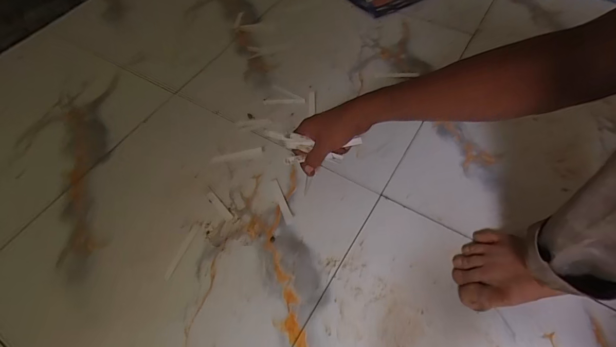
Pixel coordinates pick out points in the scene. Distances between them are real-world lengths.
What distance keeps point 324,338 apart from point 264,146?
1.152 ft

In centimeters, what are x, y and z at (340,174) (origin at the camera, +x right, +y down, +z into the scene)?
(5.9, 0.2, 62.5)

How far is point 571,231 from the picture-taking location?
308mm

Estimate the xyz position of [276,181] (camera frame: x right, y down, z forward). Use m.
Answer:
(-0.057, 0.016, 0.621)

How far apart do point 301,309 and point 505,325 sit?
0.945 feet

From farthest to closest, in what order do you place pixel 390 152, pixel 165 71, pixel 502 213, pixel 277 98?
pixel 165 71, pixel 277 98, pixel 390 152, pixel 502 213

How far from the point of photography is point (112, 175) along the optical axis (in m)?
0.636

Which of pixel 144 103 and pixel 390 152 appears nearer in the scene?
pixel 390 152

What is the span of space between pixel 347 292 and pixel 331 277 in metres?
0.032

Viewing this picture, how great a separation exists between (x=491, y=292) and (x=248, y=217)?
38.9 cm

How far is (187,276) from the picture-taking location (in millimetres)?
535

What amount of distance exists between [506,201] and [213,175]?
52.1 cm

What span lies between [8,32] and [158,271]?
91.6 cm

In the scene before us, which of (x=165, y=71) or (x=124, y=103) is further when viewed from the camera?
(x=165, y=71)

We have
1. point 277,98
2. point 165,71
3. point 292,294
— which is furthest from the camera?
point 165,71

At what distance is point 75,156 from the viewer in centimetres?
66.4

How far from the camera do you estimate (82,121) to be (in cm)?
69.8

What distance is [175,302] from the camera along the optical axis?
51.4 centimetres

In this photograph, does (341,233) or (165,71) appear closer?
(341,233)

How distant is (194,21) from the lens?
2.918 ft

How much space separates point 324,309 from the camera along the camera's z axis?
0.502 m

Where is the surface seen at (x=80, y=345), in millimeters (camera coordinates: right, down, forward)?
(-328, 248, 488)

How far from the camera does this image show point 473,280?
0.497 m
